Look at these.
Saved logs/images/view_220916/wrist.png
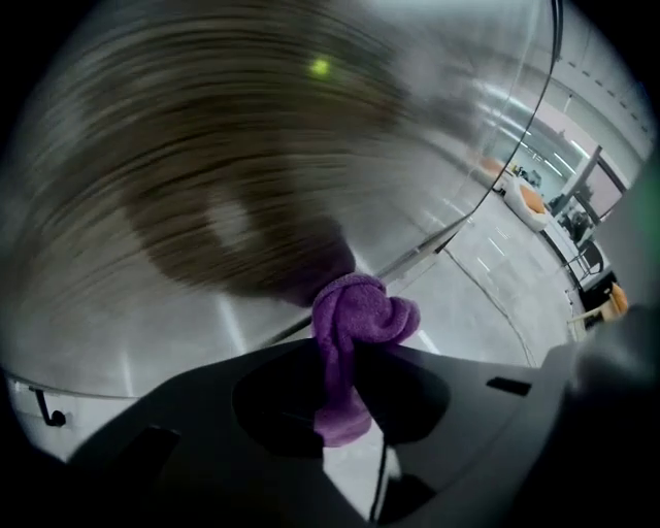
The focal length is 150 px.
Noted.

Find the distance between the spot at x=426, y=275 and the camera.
48.2 centimetres

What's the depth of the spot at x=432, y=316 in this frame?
40.8 centimetres

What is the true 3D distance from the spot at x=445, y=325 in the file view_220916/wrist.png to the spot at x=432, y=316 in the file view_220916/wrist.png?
5.9 centimetres

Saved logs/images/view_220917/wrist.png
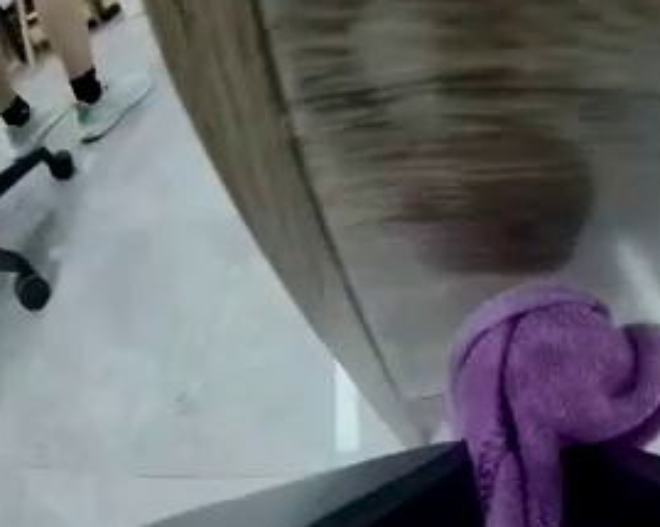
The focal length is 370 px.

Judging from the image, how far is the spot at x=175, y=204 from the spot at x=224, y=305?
27.6 centimetres

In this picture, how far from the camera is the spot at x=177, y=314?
59.2 centimetres

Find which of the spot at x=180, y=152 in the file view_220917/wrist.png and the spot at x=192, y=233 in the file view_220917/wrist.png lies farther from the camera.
the spot at x=180, y=152 in the file view_220917/wrist.png

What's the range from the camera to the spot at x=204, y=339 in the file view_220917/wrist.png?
55.5 centimetres

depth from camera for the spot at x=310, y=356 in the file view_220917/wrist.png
49.3 centimetres

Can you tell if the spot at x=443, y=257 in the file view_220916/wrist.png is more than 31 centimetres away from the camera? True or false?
true

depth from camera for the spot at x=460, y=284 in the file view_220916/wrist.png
48.9 centimetres

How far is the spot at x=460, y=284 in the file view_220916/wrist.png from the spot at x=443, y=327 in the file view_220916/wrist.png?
20.5 centimetres

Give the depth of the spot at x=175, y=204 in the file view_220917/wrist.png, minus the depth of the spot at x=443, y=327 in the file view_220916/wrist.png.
35.2 centimetres

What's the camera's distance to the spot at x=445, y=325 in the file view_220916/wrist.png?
40.1 centimetres

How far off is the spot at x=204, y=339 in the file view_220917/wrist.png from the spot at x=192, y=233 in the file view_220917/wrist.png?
21.0 centimetres

